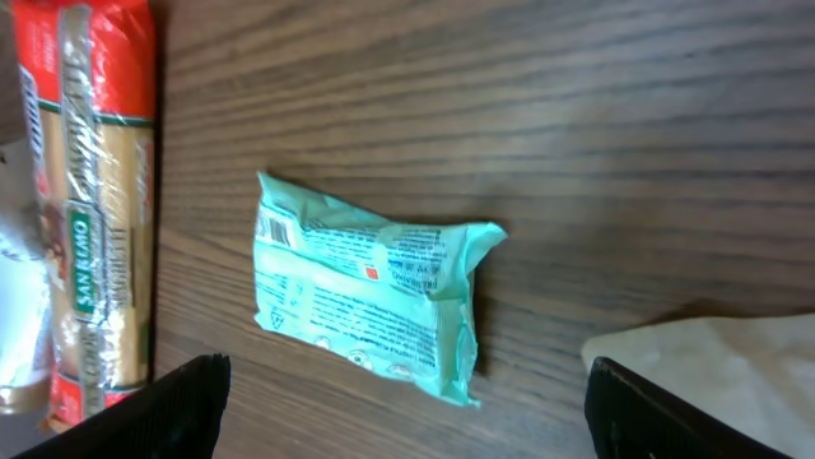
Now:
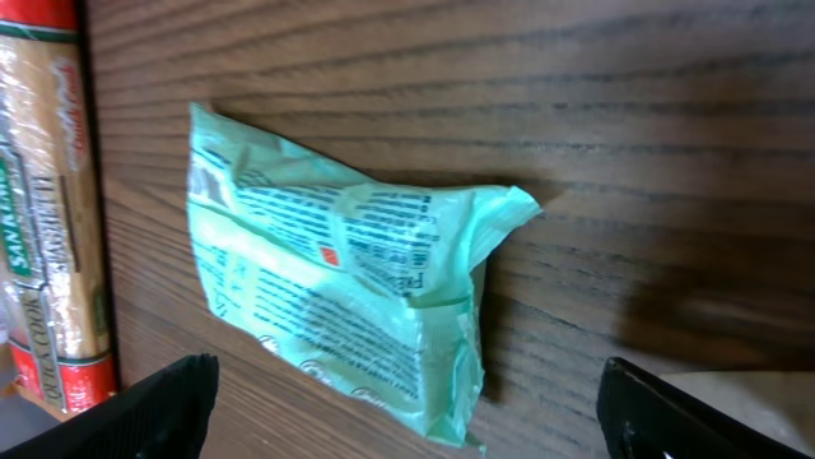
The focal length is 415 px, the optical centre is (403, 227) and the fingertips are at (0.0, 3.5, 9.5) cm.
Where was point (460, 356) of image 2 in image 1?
[461, 335]
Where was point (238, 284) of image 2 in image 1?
[297, 300]
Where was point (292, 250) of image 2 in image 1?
[342, 272]
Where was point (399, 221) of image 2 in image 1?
[421, 246]
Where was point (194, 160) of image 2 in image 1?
[262, 212]
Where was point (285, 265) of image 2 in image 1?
[336, 282]
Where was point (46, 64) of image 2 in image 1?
[133, 143]
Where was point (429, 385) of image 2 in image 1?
[442, 355]
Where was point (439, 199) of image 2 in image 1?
[446, 232]
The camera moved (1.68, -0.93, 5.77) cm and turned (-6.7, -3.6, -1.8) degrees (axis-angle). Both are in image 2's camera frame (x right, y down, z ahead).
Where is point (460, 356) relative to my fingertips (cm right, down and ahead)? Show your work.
In image 1: (461, 335)
Lens distortion: small
With the camera's turn undone = (461, 335) rotated by (6.7, 3.6, 1.8) degrees = (484, 287)
Disparity in y = 287 - 356 = -69 px
Pixels from centre = 287 - 227 = 60 px
Depth = (focal length * move down - pixels from centre * move ahead) / disparity = (415 * (-0.93) - 60 * 5.77) / (-69) = (-385.95 - 346.2) / (-69) = -732.15 / (-69) = 10.6 cm
Right of the camera = (x - centre x) * depth / focal length = (460 - 403) * 10.6 / 415 = 1.5 cm
Down from the camera = (y - centre y) * depth / focal length = (356 - 227) * 10.6 / 415 = 3.3 cm
Offset = (right, down, depth) - fingertips = (1.5, 3.3, 10.6) - (0.0, 3.5, 9.5) = (1.5, -0.2, 1.1) cm
If I closed now, would that point be between the fingertips? maybe
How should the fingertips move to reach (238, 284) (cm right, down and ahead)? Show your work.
In image 1: (297, 300)
Lens distortion: small
With the camera's turn undone = (297, 300) rotated by (6.7, 3.6, 1.8) degrees = (324, 247)
Disparity in x = 324 - 238 = 86 px
Pixels from centre = 324 - 403 = -79 px
Depth = (focal length * move right - pixels from centre * move ahead) / disparity = (415 * 1.68 - (-79) * 5.77) / 86 = (697.2 - (-455.83)) / 86 = 1153.03 / 86 = 13.4 cm
Right of the camera = (x - centre x) * depth / focal length = (238 - 403) * 13.4 / 415 = -5.3 cm
Down from the camera = (y - centre y) * depth / focal length = (284 - 227) * 13.4 / 415 = 1.8 cm
Offset = (right, down, depth) - fingertips = (-5.3, 1.8, 13.4) - (0.0, 3.5, 9.5) = (-5.3, -1.7, 3.9) cm
If I closed now, would that point be between the fingertips? no
